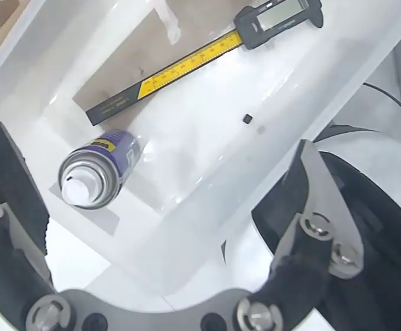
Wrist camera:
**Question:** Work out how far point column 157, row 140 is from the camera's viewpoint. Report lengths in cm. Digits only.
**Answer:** 27.5

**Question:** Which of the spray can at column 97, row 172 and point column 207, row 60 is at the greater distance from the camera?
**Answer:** point column 207, row 60

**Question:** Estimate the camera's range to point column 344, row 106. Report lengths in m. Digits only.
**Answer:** 0.282

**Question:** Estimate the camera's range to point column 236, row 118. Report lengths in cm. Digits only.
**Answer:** 27.6

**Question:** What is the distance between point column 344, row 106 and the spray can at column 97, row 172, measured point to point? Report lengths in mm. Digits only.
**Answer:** 235

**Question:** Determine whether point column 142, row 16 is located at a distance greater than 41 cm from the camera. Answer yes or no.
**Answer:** No.

